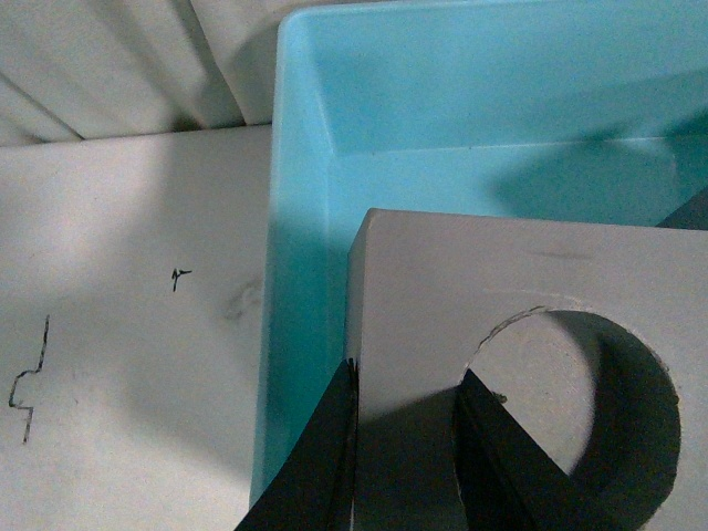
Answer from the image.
Query: If I'm looking through this camera, how far away is pixel (637, 56)? A rough figure will do.
Result: The depth is 23 cm.
Query: How far apart are pixel (391, 374) and pixel (415, 493) in real space, point to point? A rough figure will do.
Result: Somewhere around 2 cm.
Query: At what distance from the camera does pixel (186, 114) appear? A rough figure will do.
Result: Estimated at 30 cm.
Query: Can you estimate how far pixel (131, 115) is from pixel (173, 321)? A rough figure will do.
Result: Estimated: 14 cm.
Query: How far back from the lens is pixel (173, 321)? A rough figure will do.
Result: It's about 26 cm away.
